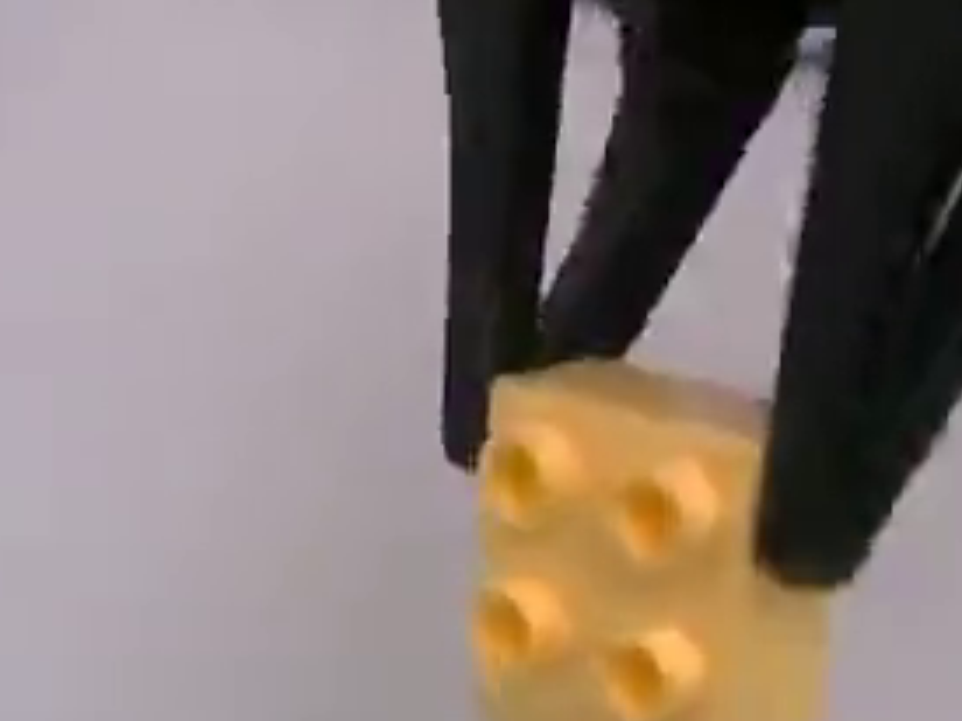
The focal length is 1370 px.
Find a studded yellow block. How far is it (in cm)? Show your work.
Position in the image: (641, 593)
Edges: (474, 595), (829, 623)
Span in pixels = √((829 - 474)² + (623 - 595)²) = 356 px
Actual span ≈ 3.6 cm
Distance = focal length · actual span / span in pixels = 1370 · 3.6 / 356 = 13.9 cm
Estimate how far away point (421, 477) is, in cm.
38.4
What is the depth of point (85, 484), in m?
0.367
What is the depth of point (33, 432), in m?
0.376
